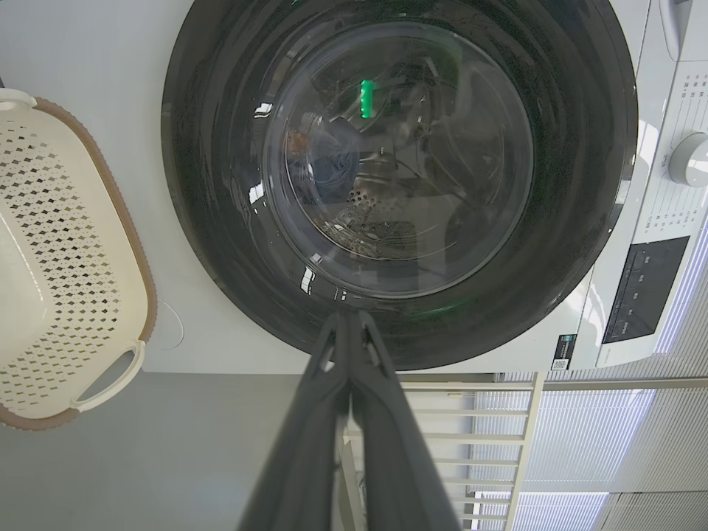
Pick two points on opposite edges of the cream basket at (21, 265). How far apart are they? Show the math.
Real size ~ 28.0 cm
Opposite edges: (21, 92), (21, 428)
Apparent size = 428 - 92 = 336 px
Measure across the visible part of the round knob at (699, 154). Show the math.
Real size ~ 5.1 cm
Opposite edges: (692, 185), (705, 134)
Apparent size = sqrt((705 - 692)**2 + (185 - 134)**2) = 53 px
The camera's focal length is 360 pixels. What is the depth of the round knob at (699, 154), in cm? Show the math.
Distance from the camera = focal length * real size / apparent size = 360 * 5.1 / 53 = 34.6 cm
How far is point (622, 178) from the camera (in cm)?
32.4
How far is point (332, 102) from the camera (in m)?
0.384
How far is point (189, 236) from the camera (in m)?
0.395
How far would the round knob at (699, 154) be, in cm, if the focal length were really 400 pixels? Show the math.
Distance from the camera = focal length * real size / apparent size = 400 * 5.1 / 53 = 38.5 cm
